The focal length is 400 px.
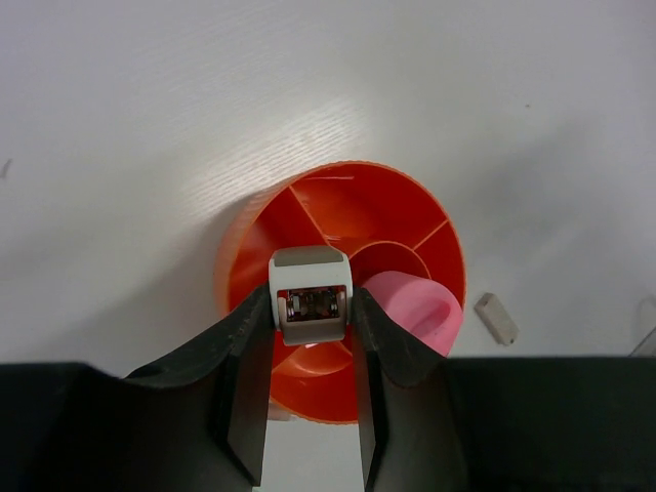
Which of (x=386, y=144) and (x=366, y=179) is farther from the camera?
(x=386, y=144)

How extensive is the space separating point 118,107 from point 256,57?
3.99 inches

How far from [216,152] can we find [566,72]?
0.37 metres

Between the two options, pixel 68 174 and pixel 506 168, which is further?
pixel 506 168

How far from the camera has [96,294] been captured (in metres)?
0.26

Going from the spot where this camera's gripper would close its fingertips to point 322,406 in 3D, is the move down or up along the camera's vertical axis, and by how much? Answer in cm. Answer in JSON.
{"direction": "down", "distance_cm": 7.2}

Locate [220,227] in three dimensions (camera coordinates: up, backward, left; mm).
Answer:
(14, -286, 79)

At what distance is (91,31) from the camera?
0.817 feet

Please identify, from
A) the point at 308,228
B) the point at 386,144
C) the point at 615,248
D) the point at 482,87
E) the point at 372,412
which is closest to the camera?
the point at 372,412

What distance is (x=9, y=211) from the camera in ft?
0.78

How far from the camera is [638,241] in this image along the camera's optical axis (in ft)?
1.56

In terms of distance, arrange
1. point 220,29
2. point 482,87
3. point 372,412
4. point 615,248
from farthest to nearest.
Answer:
point 615,248, point 482,87, point 220,29, point 372,412

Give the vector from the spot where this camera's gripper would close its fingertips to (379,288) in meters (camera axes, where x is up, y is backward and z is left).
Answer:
(-0.001, -0.041, -0.029)

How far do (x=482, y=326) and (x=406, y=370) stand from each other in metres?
0.34

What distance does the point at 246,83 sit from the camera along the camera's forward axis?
28.9 cm

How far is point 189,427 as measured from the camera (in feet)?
0.20

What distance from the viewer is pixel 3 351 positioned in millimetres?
239

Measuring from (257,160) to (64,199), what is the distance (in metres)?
0.13

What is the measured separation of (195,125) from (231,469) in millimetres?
243

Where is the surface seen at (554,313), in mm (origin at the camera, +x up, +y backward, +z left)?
(-71, -424, -236)

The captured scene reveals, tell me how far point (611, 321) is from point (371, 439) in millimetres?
485

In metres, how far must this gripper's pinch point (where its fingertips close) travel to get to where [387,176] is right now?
0.12

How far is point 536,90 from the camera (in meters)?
0.40

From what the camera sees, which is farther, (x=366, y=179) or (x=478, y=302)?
(x=478, y=302)

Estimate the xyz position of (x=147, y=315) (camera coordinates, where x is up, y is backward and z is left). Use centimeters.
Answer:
(-4.6, -26.9, 12.5)

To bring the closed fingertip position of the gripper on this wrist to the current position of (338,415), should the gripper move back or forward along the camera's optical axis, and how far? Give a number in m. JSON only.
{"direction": "forward", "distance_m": 0.077}

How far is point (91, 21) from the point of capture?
249 mm
